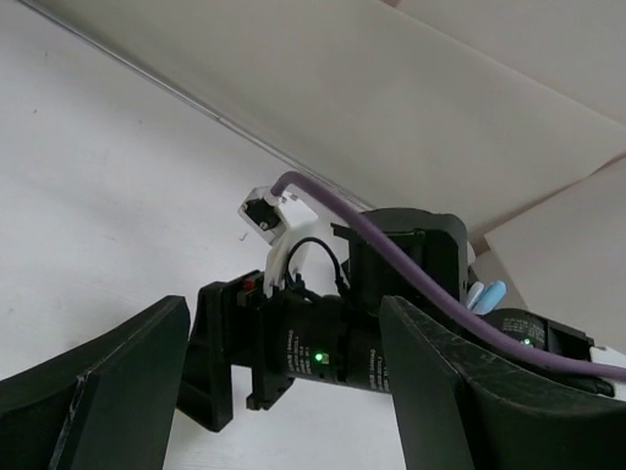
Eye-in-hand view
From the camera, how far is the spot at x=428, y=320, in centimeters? About 11.5 cm.
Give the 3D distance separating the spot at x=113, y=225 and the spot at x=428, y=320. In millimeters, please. The distance is about 390 mm.
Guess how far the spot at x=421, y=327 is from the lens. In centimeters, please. Looks like 11.1 cm.
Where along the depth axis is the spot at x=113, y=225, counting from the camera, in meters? Its depth is about 0.440 m.
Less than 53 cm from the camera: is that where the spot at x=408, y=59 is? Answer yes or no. no
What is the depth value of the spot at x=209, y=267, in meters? Close to 0.496 m.
